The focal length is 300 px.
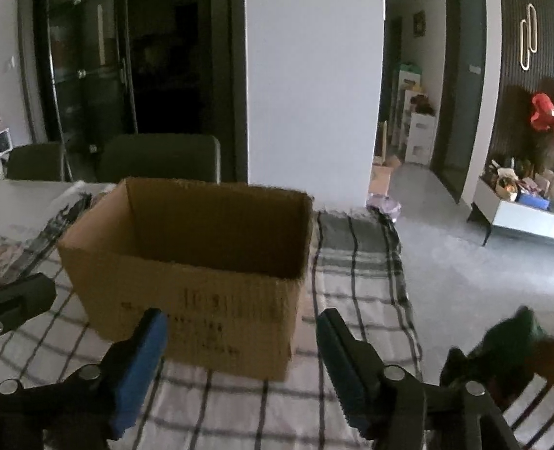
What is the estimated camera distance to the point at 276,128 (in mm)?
1321

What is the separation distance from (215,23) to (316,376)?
1.529 metres

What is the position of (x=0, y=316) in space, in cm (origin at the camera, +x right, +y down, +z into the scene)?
(-10.4, 3.5, 7.3)

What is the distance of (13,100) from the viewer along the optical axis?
1340 millimetres

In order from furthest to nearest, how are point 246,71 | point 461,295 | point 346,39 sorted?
point 461,295
point 246,71
point 346,39

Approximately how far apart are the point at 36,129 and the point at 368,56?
6.744 feet

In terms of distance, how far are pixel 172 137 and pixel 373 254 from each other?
56.5 centimetres

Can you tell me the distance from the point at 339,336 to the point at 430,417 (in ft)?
0.147

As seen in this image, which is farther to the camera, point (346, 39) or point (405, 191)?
point (405, 191)

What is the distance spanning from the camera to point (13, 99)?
133.5 cm

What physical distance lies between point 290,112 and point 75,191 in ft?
3.099

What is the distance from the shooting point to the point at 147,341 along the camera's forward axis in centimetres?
9.1

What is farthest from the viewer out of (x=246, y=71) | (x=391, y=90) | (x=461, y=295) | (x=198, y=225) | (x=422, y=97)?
(x=391, y=90)

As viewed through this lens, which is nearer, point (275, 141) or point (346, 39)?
point (346, 39)

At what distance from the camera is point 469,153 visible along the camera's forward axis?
2257mm

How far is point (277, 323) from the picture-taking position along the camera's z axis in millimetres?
222

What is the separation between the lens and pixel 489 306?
1.337m

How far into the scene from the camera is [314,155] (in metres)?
1.366

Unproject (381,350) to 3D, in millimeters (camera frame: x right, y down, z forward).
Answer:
(127, 146, 318)

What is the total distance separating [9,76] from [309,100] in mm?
2018

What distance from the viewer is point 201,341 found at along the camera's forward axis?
10.03 inches

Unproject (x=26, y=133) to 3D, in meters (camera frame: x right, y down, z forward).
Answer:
(-1.719, -0.670, 1.474)

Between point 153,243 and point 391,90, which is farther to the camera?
point 391,90
